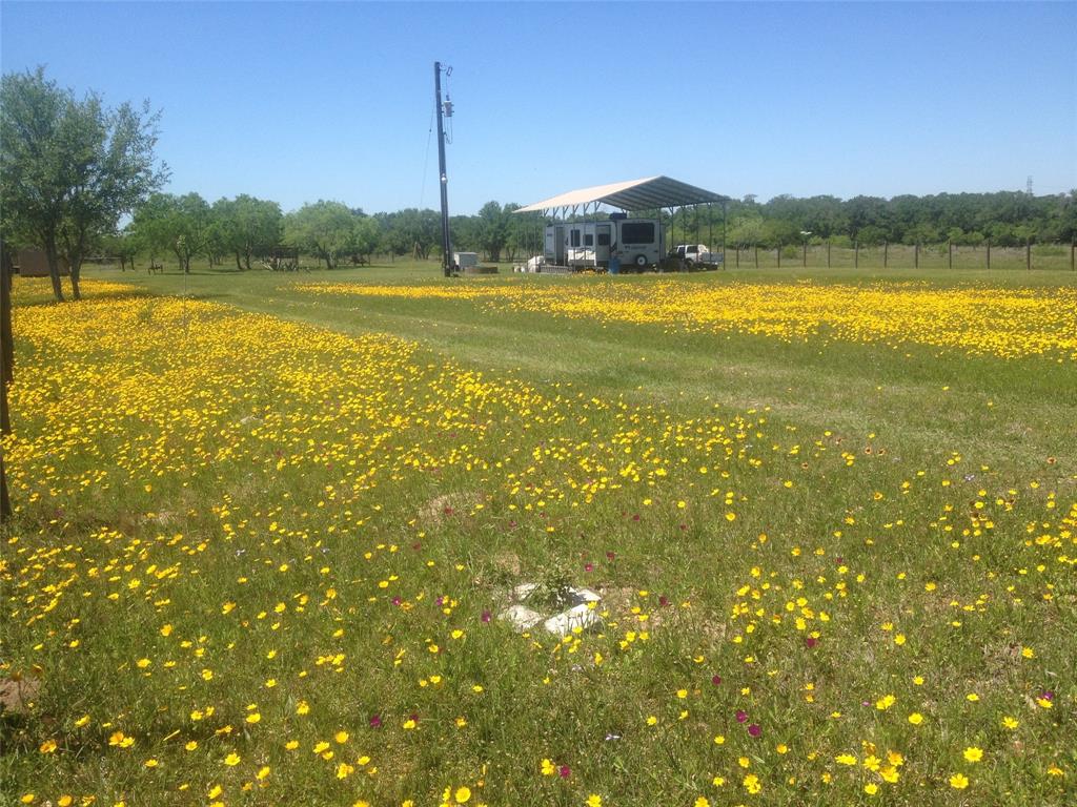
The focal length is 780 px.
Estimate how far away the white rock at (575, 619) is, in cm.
449.6
